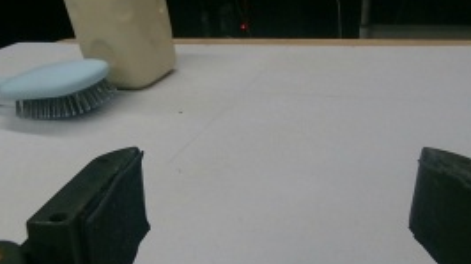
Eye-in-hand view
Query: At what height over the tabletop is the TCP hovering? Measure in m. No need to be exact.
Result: ~0.08 m.
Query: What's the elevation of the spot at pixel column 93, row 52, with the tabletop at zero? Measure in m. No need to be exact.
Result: ~0.04 m.
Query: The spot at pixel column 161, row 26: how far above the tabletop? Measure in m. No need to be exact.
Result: ~0.06 m.
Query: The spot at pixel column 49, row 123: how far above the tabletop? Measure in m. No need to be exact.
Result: ~0.00 m.
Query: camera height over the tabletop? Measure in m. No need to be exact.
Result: ~0.14 m.
